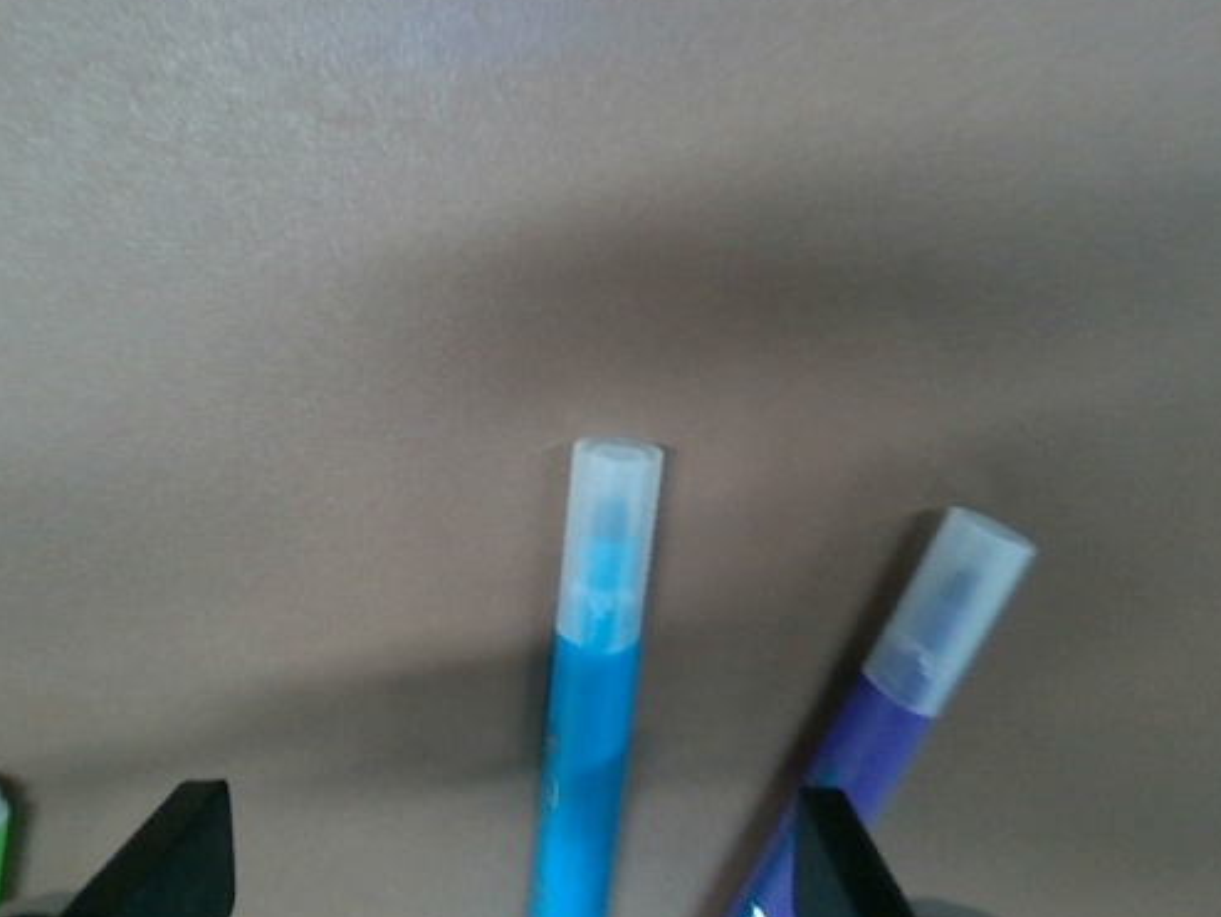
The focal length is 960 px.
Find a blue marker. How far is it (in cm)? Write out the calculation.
Position in the image: (591, 779)
Edges: (545, 742), (626, 751)
Span in pixels = sqrt((626 - 545)^2 + (751 - 742)^2) = 81 px
Real span ≈ 1.5 cm
Distance from the camera = focal length * real span / span in pixels = 960 * 1.5 / 81 = 17.8 cm
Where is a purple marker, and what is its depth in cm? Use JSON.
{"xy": [881, 779], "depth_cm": 17.7}
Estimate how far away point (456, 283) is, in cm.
16.2
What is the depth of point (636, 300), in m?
0.163
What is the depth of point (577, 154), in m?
0.157
